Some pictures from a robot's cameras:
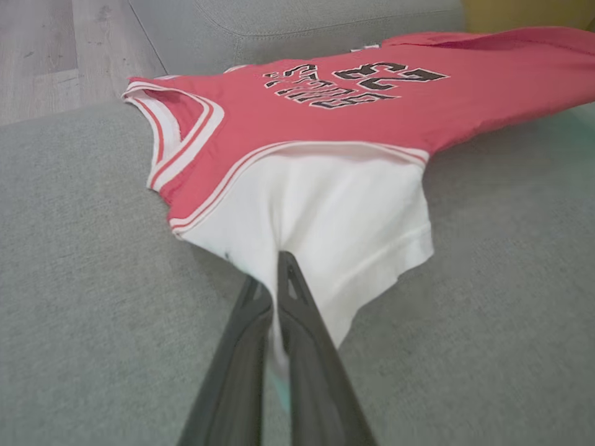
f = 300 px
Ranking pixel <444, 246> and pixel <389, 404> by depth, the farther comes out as pixel <444, 246>.
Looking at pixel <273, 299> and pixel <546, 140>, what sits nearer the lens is pixel <273, 299>.
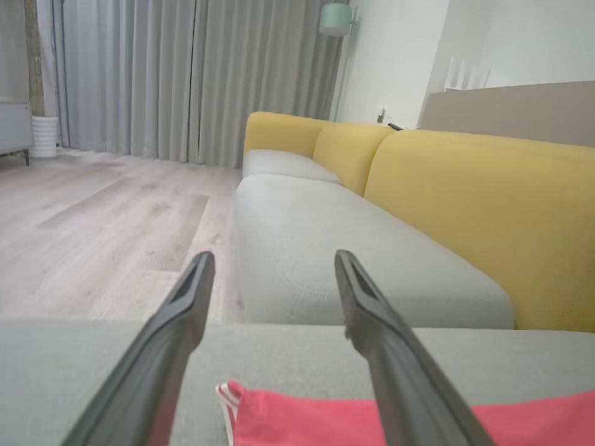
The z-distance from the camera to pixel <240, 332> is 369 mm.
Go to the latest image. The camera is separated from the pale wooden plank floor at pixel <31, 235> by 1202 mm.
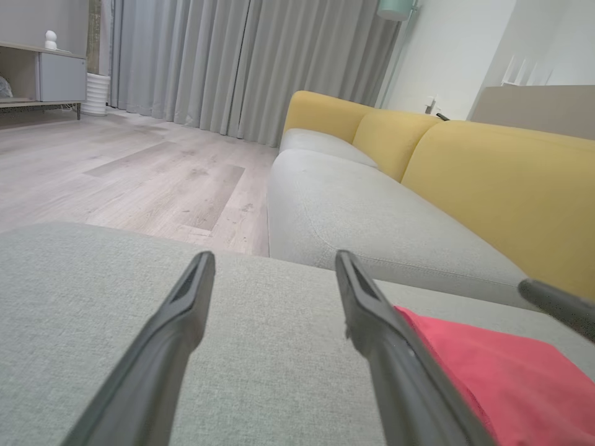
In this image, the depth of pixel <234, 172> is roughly 2142 mm.
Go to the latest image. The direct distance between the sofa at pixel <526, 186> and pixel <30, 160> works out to 2038 mm.
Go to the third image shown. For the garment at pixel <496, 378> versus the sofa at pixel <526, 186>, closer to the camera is the garment.
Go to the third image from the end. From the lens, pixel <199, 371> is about 149 mm away.
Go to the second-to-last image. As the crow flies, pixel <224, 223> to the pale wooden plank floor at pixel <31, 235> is 915 mm.
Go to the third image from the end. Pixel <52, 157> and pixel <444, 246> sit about 303 mm from each other.
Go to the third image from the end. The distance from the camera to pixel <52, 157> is 224 mm.
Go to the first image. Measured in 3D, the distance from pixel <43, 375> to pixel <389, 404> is 180 mm.
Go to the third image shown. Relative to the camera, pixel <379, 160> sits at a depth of 1983 mm.
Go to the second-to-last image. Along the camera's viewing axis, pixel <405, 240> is 847 mm out.
